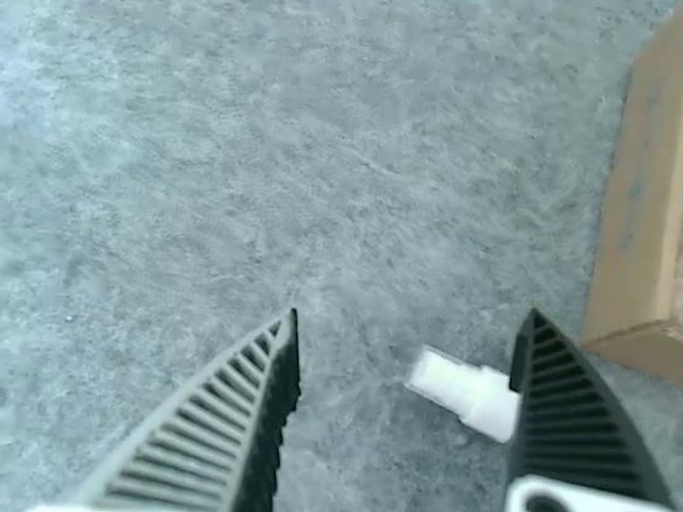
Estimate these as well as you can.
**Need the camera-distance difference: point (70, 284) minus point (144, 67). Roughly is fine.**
-38 mm

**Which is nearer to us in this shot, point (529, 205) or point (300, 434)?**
Point (300, 434)

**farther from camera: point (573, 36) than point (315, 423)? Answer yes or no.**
Yes

